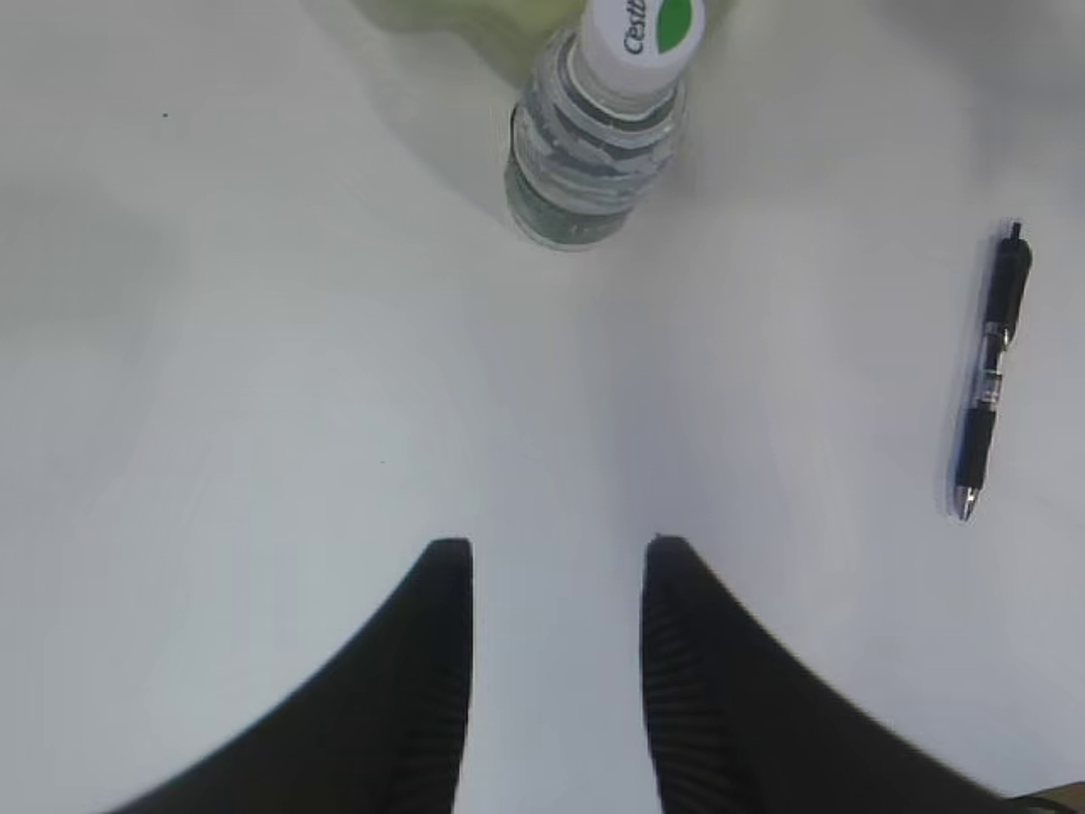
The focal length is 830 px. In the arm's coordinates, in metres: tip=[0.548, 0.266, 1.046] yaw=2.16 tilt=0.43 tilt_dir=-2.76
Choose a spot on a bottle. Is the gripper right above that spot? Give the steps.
Bottle: at (600, 109)
Where the gripper would land: (496, 486)
Offset right in the image ≈ 0.024 m
Offset up in the image ≈ 0.125 m
Image right, in the arm's axes = (cos(yaw), sin(yaw)) = (cos(2.16), sin(2.16)) = (-0.556, 0.831)
Image up, in the arm's axes = (-sin(yaw), cos(yaw)) = (-0.831, -0.556)
Move = offset right · image right + offset up · image up = 0.024 · (-0.556, 0.831) + 0.125 · (-0.831, -0.556) = (-0.117, -0.050) m
Target = tip + move = (0.548, 0.266) + (-0.117, -0.050) = (0.431, 0.216) m
Length of the move = √((-0.117)² + (-0.050)²) = 0.127 m
Lined up (within 0.02 m)? 0.127 ≥ 0.02, so no
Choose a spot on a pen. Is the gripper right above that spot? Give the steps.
Pen: at (1011, 255)
Where the gripper would land: (496, 486)
Offset right in the image ≈ 0.250 m
Offset up in the image ≈ 0.115 m
Image right, in the arm's axes = (cos(yaw), sin(yaw)) = (cos(2.16), sin(2.16)) = (-0.556, 0.831)
Image up, in the arm's axes = (-sin(yaw), cos(yaw)) = (-0.831, -0.556)
Move = offset right · image right + offset up · image up = 0.250 · (-0.556, 0.831) + 0.115 · (-0.831, -0.556) = (-0.235, 0.144) m
Target = tip + move = (0.548, 0.266) + (-0.235, 0.144) = (0.313, 0.410) m
Length of the move = √((-0.235)² + 0.144²) = 0.276 m
Lined up (within 0.02 m)? 0.276 ≥ 0.02, so no
